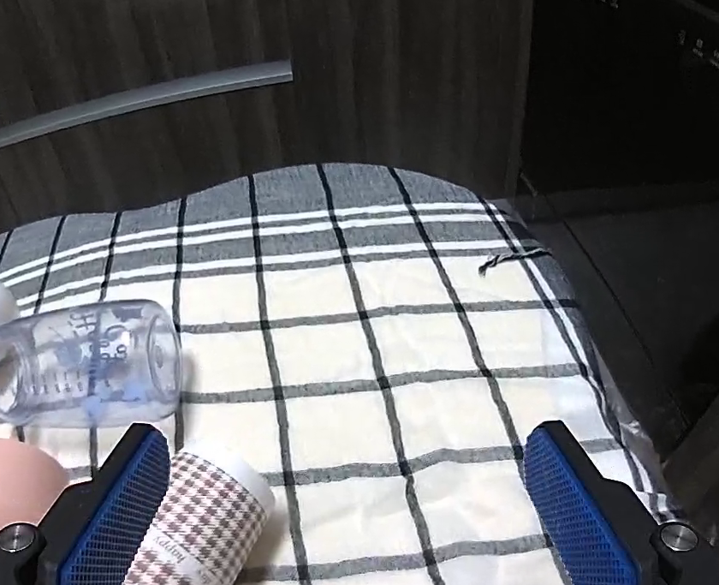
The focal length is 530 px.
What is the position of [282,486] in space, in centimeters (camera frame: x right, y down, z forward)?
(-3.9, 9.8, 25.2)

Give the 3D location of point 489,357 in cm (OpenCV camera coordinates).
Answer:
(7.6, 3.8, 30.1)

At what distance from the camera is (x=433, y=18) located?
773 millimetres

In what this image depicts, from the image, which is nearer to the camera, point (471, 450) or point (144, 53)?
point (471, 450)

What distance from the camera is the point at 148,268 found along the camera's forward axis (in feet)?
1.237

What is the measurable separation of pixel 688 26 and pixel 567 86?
11.99 inches

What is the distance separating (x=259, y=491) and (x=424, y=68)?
2.592ft

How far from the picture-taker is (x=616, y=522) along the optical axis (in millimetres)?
76

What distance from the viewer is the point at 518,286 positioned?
0.339 meters

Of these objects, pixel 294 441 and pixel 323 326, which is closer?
pixel 294 441

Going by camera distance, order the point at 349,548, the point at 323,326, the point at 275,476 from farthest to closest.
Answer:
the point at 323,326, the point at 275,476, the point at 349,548

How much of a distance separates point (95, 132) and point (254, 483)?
0.809 m

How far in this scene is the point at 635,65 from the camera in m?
0.526

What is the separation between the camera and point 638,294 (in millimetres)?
642

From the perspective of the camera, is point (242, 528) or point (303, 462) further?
point (303, 462)

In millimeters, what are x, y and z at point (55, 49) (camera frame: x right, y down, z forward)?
(-495, -397, 690)

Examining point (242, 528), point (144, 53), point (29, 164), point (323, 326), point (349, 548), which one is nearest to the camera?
point (242, 528)

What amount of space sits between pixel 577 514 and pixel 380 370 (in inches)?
8.52

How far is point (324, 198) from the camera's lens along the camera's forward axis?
0.422m

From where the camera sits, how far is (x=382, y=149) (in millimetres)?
935

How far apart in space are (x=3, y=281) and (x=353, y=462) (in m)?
0.342

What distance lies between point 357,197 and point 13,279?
30.5cm

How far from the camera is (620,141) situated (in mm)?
612
